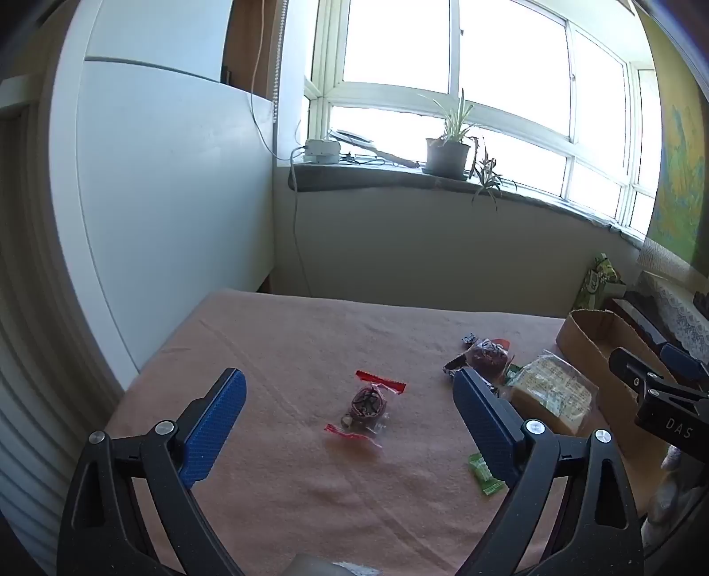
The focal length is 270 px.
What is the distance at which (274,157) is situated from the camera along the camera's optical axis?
688 millimetres

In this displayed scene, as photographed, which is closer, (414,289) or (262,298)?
(262,298)

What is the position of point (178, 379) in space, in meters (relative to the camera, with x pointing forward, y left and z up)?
(0.271, 0.206, -0.102)

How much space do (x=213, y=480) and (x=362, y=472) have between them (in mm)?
133

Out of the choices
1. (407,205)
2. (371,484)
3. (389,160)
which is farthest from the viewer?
(389,160)

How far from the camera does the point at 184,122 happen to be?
0.295 m

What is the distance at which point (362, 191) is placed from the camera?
0.720 meters

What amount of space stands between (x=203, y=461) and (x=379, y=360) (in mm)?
283

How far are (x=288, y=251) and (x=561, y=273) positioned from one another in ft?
3.210

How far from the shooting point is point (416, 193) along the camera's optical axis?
2.335 ft

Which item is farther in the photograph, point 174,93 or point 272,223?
point 272,223

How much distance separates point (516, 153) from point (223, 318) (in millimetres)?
1685

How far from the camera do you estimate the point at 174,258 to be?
34.7cm

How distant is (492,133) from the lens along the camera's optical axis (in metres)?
1.189

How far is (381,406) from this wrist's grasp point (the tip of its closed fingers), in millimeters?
138

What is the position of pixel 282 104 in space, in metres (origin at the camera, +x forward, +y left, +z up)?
(0.640, 0.196, 0.557)

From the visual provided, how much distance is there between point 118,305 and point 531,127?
1901 mm

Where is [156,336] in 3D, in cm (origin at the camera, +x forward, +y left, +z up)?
(31.3, 27.4, -5.8)

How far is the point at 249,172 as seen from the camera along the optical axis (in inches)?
22.09

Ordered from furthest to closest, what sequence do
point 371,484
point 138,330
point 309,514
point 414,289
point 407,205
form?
point 414,289 → point 407,205 → point 138,330 → point 371,484 → point 309,514

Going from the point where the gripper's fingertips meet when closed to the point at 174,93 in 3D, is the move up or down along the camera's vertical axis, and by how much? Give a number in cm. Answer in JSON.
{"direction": "up", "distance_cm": 32.1}

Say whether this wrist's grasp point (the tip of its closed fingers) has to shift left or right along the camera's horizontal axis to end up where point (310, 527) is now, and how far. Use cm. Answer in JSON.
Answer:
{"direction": "left", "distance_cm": 3.0}

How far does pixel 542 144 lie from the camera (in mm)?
1155

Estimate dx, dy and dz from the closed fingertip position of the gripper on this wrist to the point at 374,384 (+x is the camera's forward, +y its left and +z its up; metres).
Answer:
(0.132, -0.025, -0.055)

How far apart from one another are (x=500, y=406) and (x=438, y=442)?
0.194 meters

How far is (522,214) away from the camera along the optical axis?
0.709 meters

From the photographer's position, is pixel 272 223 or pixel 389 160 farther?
pixel 389 160
